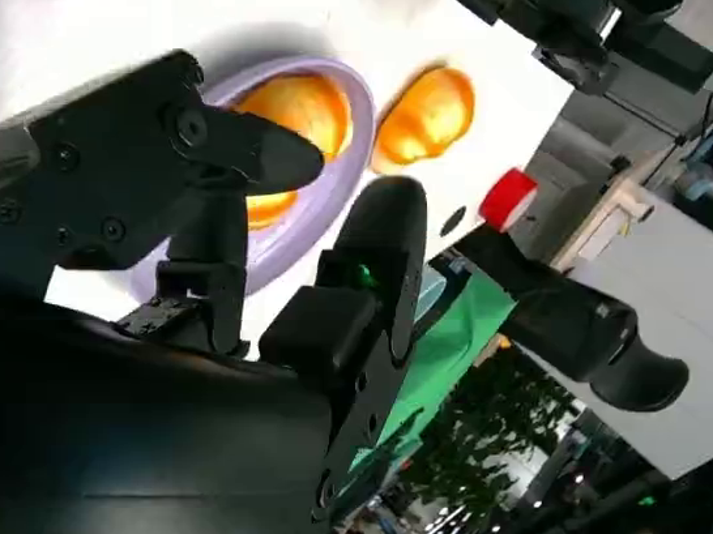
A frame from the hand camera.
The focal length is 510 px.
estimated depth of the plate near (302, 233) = 41 cm
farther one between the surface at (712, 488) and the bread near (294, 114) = the surface at (712, 488)
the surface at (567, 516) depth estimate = 432 cm
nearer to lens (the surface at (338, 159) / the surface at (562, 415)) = the surface at (338, 159)
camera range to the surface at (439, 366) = 111 cm
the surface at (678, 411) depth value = 229 cm
